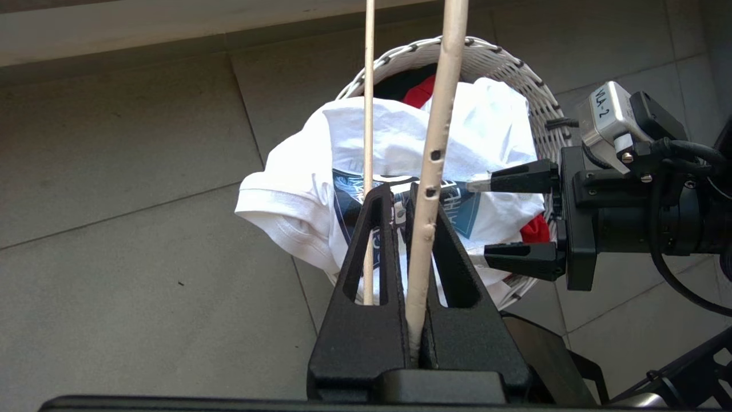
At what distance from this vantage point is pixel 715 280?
1120mm

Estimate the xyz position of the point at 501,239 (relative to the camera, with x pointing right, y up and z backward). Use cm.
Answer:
(13.6, -2.9, -37.5)

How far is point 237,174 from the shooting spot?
27.18 inches

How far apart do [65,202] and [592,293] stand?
3.810 ft

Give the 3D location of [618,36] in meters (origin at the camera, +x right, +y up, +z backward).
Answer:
(0.663, 0.455, -0.971)

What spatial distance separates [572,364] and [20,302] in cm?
92.3

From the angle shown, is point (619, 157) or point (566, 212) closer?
point (619, 157)

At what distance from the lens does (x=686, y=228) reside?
0.240m

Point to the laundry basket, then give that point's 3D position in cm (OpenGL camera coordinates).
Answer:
[514,75], at (19.5, 17.7, -48.6)

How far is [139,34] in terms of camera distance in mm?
539

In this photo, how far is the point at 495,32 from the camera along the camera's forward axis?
33.45 inches

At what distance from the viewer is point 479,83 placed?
1.372 feet

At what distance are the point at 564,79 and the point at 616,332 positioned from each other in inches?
27.01

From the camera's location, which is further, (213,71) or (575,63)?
(575,63)

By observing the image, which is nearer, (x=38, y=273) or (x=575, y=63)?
(x=38, y=273)

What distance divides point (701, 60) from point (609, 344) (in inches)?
34.29

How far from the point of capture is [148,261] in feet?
2.131

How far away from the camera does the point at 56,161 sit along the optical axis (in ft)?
1.980
